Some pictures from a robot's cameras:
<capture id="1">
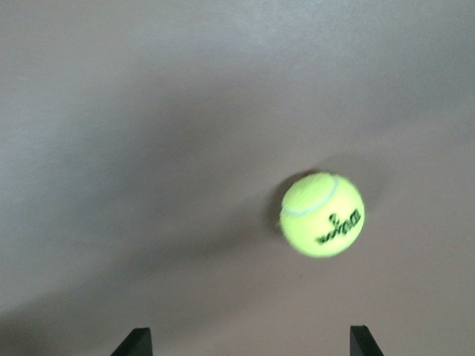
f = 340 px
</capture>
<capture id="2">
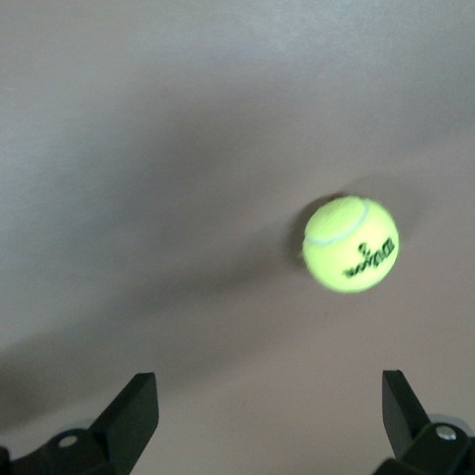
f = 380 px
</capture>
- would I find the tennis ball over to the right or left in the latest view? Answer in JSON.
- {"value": "right"}
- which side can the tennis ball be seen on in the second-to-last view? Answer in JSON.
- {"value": "right"}
